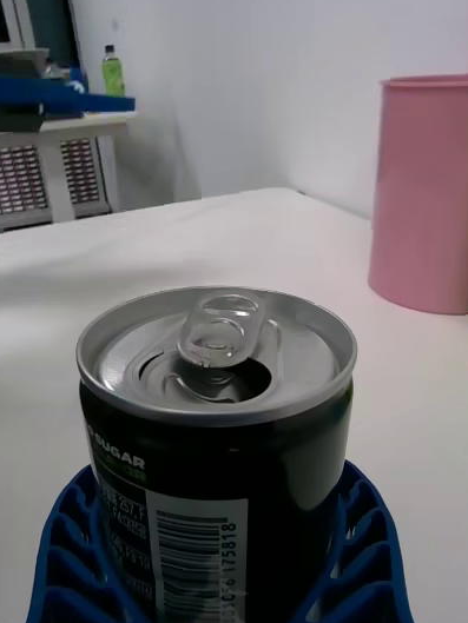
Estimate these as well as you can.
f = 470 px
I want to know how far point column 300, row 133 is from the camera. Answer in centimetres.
91.9 cm.
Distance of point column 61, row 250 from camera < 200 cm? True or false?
True.
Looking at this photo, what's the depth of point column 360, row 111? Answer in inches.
29.4 in.
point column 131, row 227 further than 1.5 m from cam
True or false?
False.
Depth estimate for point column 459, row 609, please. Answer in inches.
9.2 in.
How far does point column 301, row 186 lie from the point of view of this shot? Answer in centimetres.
96.8 cm.
